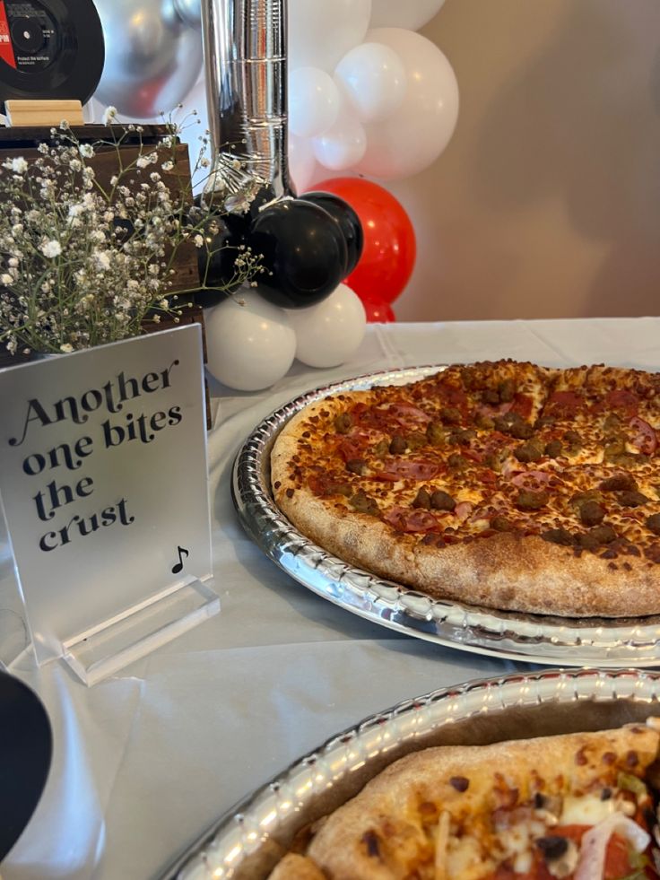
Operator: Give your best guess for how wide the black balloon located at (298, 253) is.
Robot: 0.10 metres.
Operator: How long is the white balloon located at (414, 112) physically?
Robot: 0.21 metres.
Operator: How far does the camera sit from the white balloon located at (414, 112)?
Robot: 1.53 metres.
